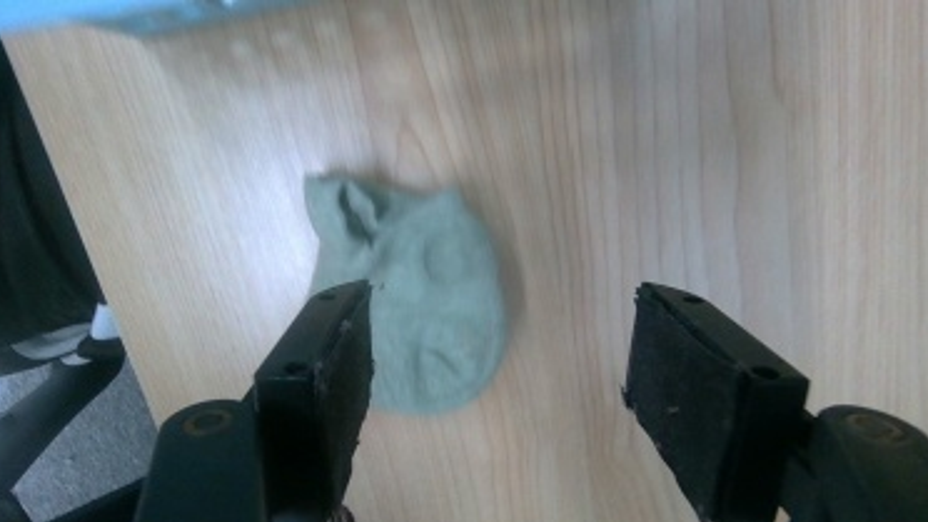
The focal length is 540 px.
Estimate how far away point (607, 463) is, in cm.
22.8
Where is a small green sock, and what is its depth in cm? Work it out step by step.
Pixel: (420, 290)
Edge pixels: (402, 187), (415, 414)
Apparent size = √((415 − 402)² + (414 − 187)²) = 227 px
Actual size ≈ 8.0 cm
Distance = focal length × actual size / apparent size = 540 × 8.0 / 227 = 19.0 cm
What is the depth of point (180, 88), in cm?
18.5
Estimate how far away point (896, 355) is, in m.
0.21
